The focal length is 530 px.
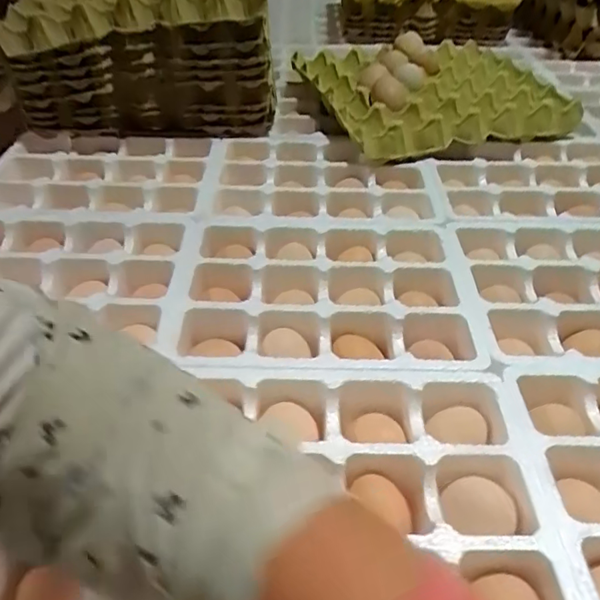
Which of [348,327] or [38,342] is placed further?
[348,327]

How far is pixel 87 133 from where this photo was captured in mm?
650

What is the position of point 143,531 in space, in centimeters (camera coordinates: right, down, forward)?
(-5.4, 8.0, 18.3)

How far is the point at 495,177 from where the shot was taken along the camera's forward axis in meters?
0.600

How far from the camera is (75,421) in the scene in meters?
0.201

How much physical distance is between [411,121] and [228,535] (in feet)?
1.794

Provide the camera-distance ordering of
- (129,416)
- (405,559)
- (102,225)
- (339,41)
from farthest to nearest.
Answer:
(339,41) → (102,225) → (129,416) → (405,559)

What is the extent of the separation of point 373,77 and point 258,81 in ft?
0.477

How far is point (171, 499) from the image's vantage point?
0.605 ft

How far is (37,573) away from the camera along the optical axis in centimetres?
28.8

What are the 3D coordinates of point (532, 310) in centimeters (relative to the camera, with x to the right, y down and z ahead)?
(19.1, 0.8, 43.4)

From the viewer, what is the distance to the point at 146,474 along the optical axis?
0.189 m

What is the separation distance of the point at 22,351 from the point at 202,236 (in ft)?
0.996

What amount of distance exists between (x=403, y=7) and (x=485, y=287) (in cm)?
65.9

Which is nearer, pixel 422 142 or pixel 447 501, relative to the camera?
pixel 447 501

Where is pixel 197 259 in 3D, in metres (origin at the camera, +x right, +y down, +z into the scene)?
(-0.092, -0.036, 0.475)

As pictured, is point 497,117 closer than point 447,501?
No

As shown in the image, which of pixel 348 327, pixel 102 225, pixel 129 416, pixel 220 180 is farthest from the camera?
pixel 220 180

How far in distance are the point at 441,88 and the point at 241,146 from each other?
10.65 inches

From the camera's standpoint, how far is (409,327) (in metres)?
0.426

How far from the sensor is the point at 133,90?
621mm

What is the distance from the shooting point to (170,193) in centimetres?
56.5

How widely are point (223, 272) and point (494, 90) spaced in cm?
46.3
